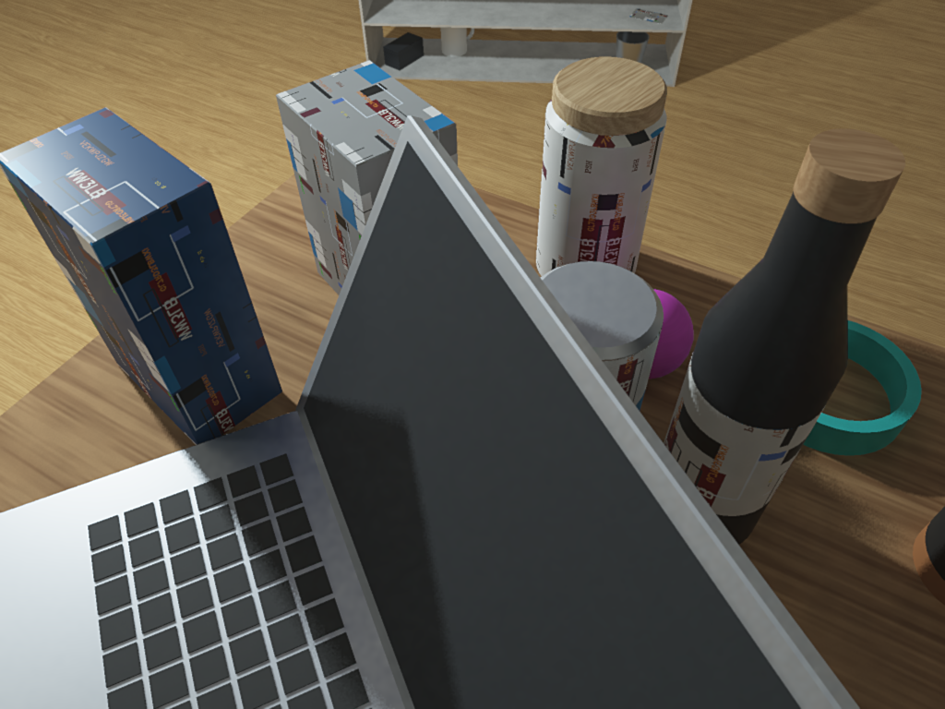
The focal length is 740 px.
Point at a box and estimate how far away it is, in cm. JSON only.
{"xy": [149, 268], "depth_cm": 35.0}
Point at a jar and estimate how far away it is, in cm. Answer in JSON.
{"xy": [599, 162], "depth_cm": 43.4}
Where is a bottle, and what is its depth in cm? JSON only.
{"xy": [781, 332], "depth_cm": 28.2}
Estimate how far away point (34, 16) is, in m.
2.276
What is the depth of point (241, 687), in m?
0.345
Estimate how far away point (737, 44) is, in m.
2.089
